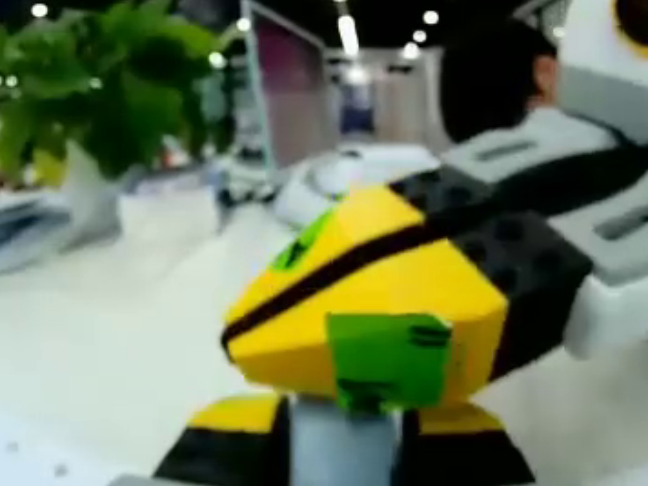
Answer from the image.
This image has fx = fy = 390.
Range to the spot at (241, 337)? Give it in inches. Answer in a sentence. From the lens, the spot at (241, 337) is about 2.6in away.
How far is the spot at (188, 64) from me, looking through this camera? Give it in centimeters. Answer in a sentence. The camera is separated from the spot at (188, 64) by 38.5cm.
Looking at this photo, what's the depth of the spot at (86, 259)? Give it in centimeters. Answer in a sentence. From the lens, the spot at (86, 259) is about 30.9cm away.
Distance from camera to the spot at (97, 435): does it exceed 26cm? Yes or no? no
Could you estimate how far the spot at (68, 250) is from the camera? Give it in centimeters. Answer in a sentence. The spot at (68, 250) is at a depth of 33.4cm.
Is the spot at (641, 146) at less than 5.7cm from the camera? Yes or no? no
